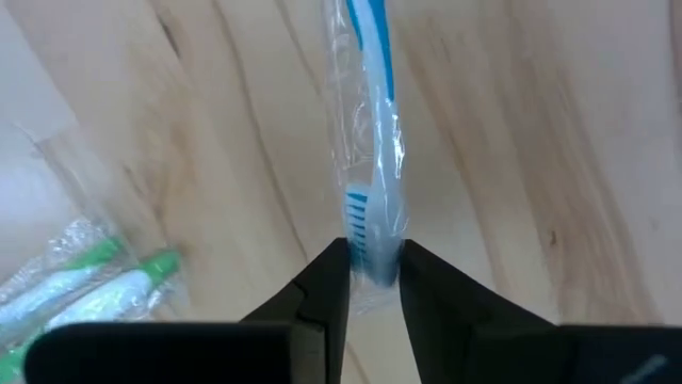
1. Depth estimate for point [213, 147], please.
4.6 inches, roughly.
2. Is the camera more than 8 inches away from point [255, 138]? Return a boolean.
false
3. What is the Euclidean distance between point [213, 147] and point [210, 239]?
I'd say 1.4 inches.
4. Give me the direct distance from point [69, 136] to point [435, 357].
About 5.4 inches.
5. Say how far point [255, 138] is from point [367, 282].
Close to 2.3 inches.
